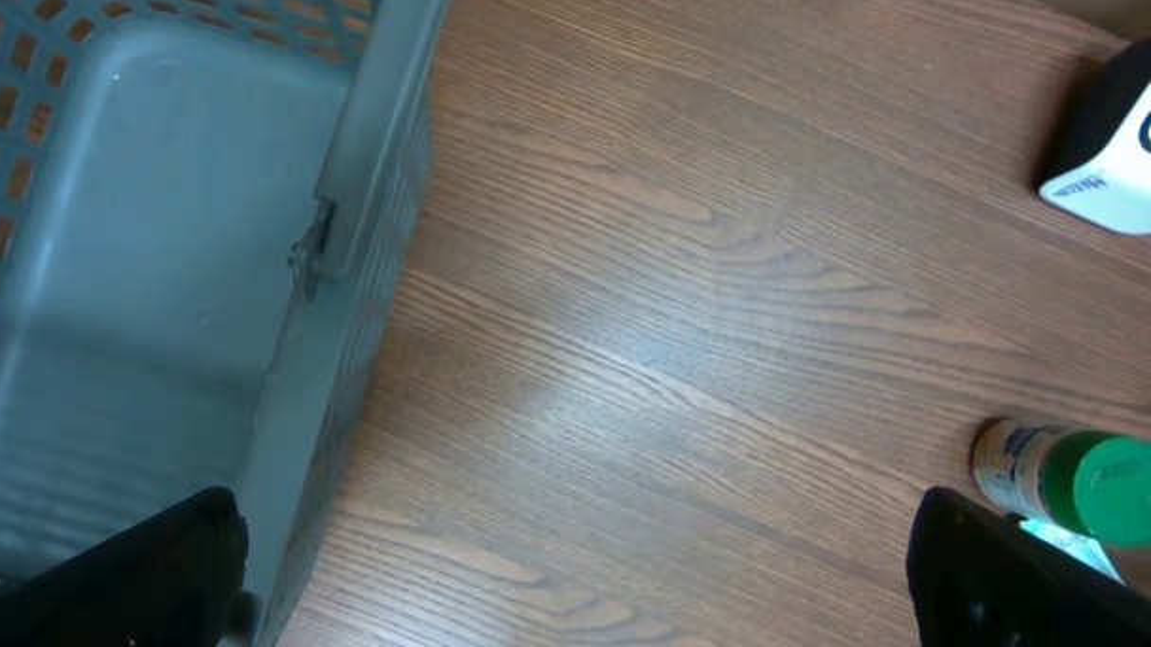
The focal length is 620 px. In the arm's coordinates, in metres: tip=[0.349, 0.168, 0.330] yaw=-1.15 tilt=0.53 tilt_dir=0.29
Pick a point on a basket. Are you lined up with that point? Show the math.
Basket: at (186, 135)
Spot straight below the gripper: (510, 387)
Offset right in the picture ≈ -0.218 m
Offset up in the picture ≈ 0.167 m
Picture right, in the arm's axes = (cos(yaw), sin(yaw)) = (cos(-1.15), sin(-1.15)) = (0.408, -0.913)
Picture up, in the arm's axes = (-sin(yaw), cos(yaw)) = (0.913, 0.408)
Move = offset right × picture right + offset up × picture up = -0.218 × (0.408, -0.913) + 0.167 × (0.913, 0.408) = (0.064, 0.267) m
Target = tip + move = (0.349, 0.168) + (0.064, 0.267) = (0.413, 0.435) m
Distance to move = √(0.064² + 0.267²) = 0.275 m
Lined up (within 0.02 m)? 0.275 ≥ 0.02, so no
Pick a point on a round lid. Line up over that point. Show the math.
Round lid: at (1110, 487)
Spot straight below the gripper: (510, 387)
Offset right in the picture ≈ 0.358 m
Offset up in the picture ≈ -0.054 m
Picture right, in the arm's axes = (cos(yaw), sin(yaw)) = (cos(-1.15), sin(-1.15)) = (0.408, -0.913)
Picture up, in the arm's axes = (-sin(yaw), cos(yaw)) = (0.913, 0.408)
Move = offset right × picture right + offset up × picture up = 0.358 × (0.408, -0.913) + (-0.054) × (0.913, 0.408) = (0.097, -0.349) m
Target = tip + move = (0.349, 0.168) + (0.097, -0.349) = (0.446, -0.181) m
Distance to move = √(0.097² + (-0.349)²) = 0.362 m
Lined up before moving (within 0.02 m)? 0.362 ≥ 0.02, so no
